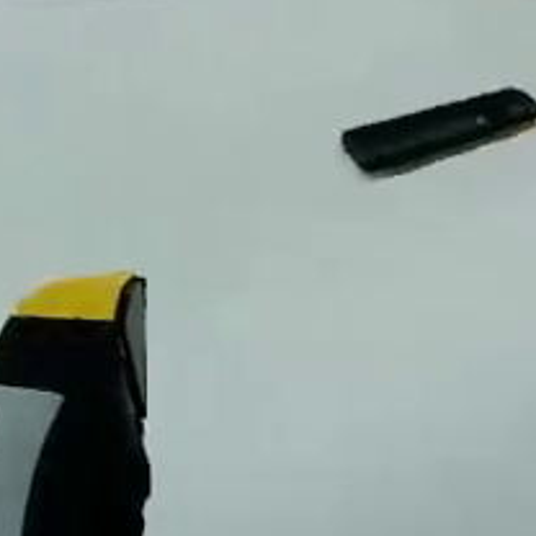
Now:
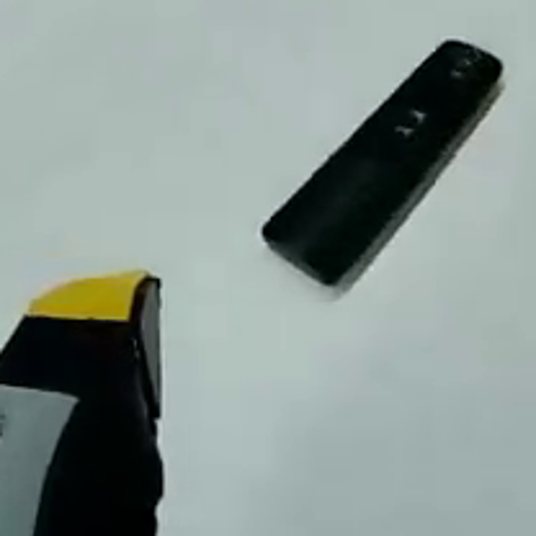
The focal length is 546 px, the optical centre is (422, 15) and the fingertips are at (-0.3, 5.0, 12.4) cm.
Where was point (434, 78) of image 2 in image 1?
[494, 103]
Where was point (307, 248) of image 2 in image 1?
[363, 159]
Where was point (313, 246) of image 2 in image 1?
[367, 160]
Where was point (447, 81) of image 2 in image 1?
[504, 108]
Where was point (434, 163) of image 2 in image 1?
[469, 142]
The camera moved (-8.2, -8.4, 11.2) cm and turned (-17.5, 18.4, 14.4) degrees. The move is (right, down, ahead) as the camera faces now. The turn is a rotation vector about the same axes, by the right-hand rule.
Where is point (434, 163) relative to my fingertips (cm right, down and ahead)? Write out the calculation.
Match in image 1: (469, 142)
Lens distortion: small
With the camera's turn undone = (469, 142) rotated by (17.5, -18.4, -14.4) degrees = (302, -19)
Disparity in y = -19 - 163 = -182 px
Pixels from centre = -19 - 15 = -34 px
Depth = (focal length * move down - pixels from centre * move ahead) / disparity = (546 * (-8.4) - (-34) * 11.2) / (-182) = (-4586.4 - (-380.8)) / (-182) = -4205.6 / (-182) = 23.1 cm
Right of the camera = (x - centre x) * depth / focal length = (434 - 422) * 23.1 / 546 = 0.5 cm
Down from the camera = (y - centre y) * depth / focal length = (163 - 15) * 23.1 / 546 = 6.3 cm
Offset = (right, down, depth) - fingertips = (0.5, 6.3, 23.1) - (-0.3, 5.0, 12.4) = (0.8, 1.3, 10.7) cm
Between the fingers? no
